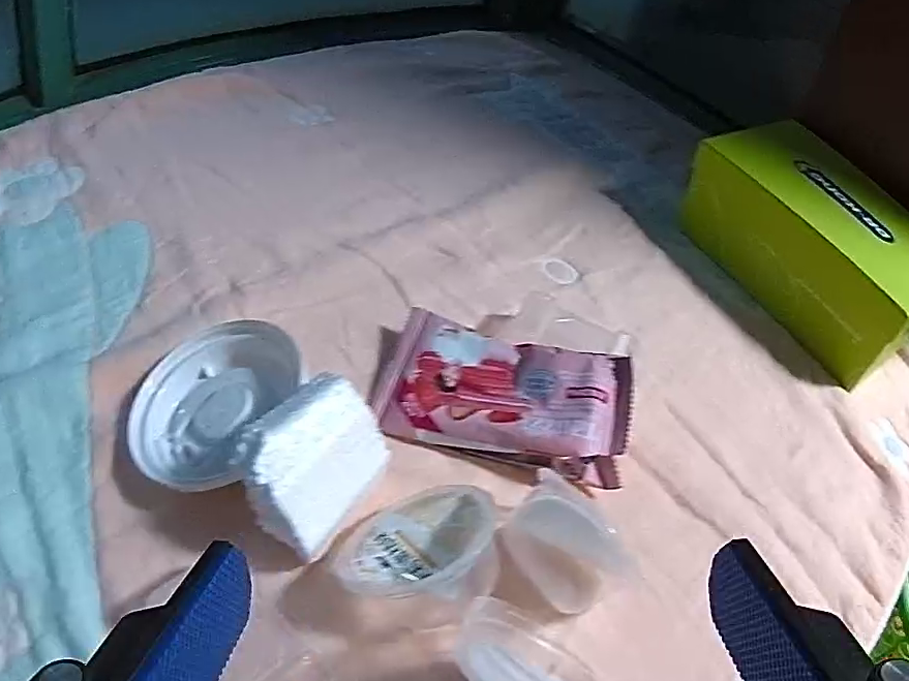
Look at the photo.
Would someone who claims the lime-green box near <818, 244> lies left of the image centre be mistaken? Yes.
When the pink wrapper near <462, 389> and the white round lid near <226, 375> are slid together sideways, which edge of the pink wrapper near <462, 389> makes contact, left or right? Left.
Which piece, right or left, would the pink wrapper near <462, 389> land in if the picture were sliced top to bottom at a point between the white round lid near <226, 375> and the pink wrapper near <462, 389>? Right.
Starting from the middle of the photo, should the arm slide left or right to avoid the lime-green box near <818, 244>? Left.
